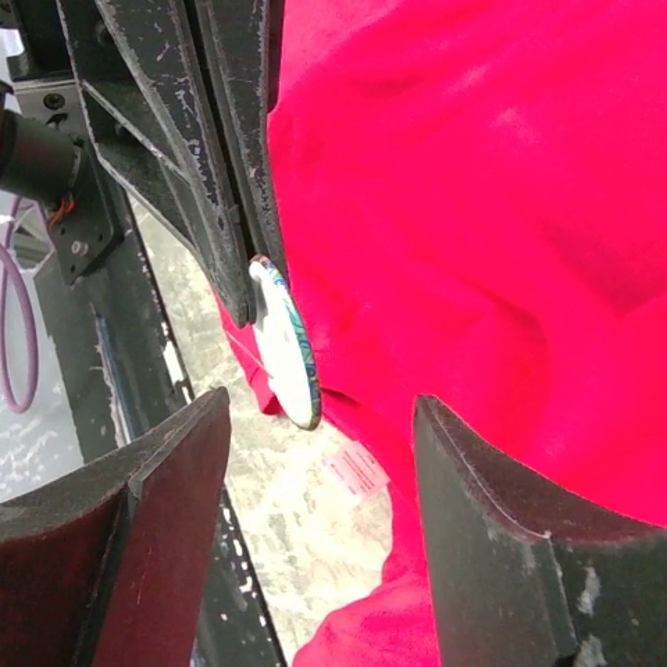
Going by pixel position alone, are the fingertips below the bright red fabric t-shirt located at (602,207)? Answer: Yes.
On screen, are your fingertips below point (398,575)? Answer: No.
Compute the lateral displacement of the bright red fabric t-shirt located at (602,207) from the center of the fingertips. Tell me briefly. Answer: About 5 inches to the right, I think.
